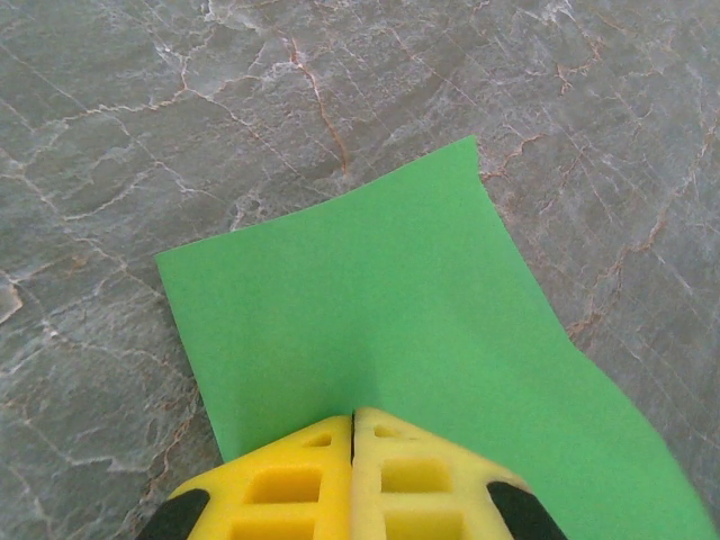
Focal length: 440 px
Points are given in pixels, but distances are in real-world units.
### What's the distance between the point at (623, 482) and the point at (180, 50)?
Approximately 16.4 cm.

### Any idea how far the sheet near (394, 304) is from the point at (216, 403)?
Approximately 4.7 cm.

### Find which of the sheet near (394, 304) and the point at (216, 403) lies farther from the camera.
The sheet near (394, 304).

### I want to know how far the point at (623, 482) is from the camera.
Approximately 12.2 cm.

